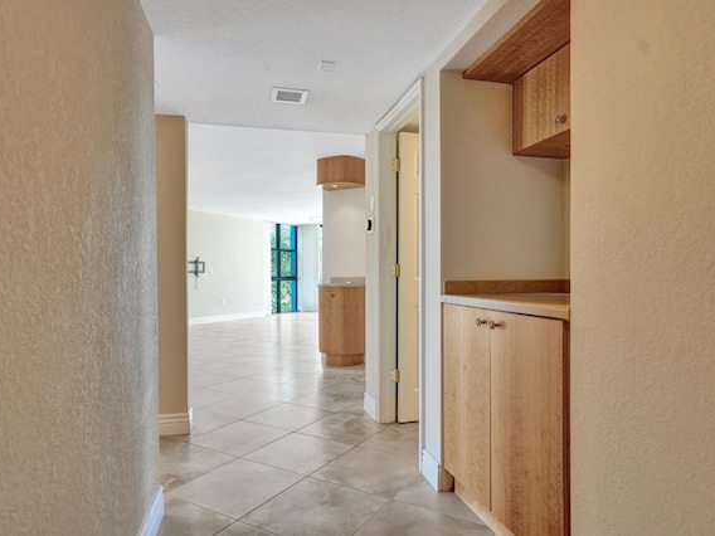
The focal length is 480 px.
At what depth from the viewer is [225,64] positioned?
2.31 meters

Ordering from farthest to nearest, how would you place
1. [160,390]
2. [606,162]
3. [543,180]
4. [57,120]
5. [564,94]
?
[160,390]
[543,180]
[564,94]
[606,162]
[57,120]

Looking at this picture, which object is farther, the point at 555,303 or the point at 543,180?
the point at 543,180

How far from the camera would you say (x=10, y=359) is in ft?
2.64

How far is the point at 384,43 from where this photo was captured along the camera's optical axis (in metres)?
2.11

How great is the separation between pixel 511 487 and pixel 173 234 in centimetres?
238

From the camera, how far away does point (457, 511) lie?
2031mm

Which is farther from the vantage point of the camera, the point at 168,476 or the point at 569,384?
the point at 168,476

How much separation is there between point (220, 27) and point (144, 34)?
0.30 metres

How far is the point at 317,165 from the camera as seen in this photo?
5.47 metres

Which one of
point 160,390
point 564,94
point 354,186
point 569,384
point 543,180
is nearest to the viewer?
point 569,384

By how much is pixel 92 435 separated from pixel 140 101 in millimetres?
1200

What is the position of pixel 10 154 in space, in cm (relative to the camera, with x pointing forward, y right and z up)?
(81, -58, 19)

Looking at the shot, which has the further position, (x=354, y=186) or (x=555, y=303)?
(x=354, y=186)

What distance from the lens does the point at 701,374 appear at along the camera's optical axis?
0.90 metres

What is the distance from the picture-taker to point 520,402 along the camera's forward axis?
162 cm

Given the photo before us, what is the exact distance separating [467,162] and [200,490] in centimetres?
200

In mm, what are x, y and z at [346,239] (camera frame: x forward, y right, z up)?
(6182, -137, 368)

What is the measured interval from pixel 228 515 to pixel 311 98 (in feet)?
7.15

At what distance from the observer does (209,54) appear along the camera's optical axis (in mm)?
2199

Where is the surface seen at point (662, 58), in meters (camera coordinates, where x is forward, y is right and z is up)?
(1.00, 0.65, 0.44)

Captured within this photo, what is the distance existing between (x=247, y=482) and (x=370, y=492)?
0.61 m

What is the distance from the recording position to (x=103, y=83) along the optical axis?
4.35 feet
